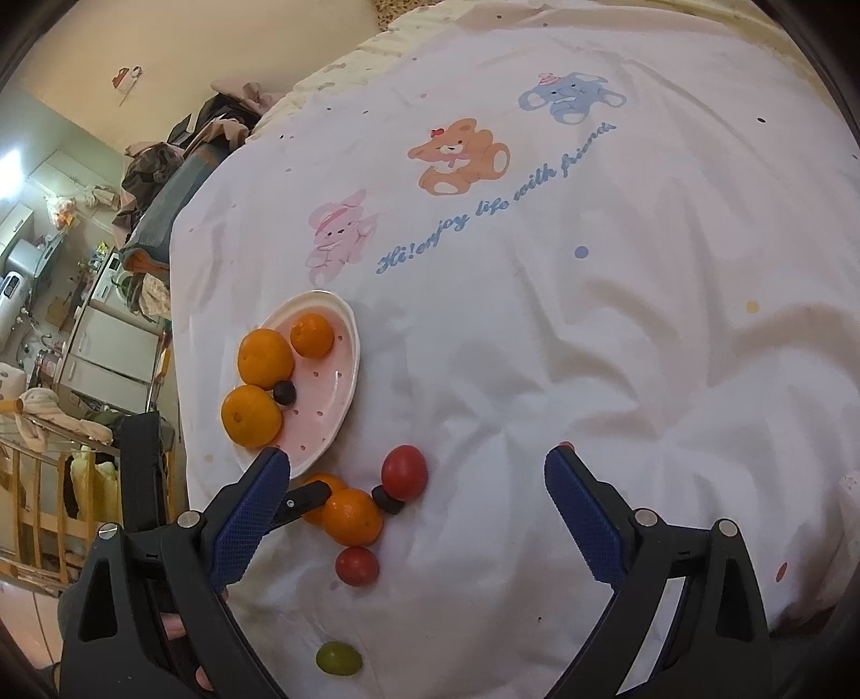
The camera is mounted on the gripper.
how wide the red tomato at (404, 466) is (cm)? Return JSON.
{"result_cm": 3.1}
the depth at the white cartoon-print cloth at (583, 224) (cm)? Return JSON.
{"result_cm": 20.6}
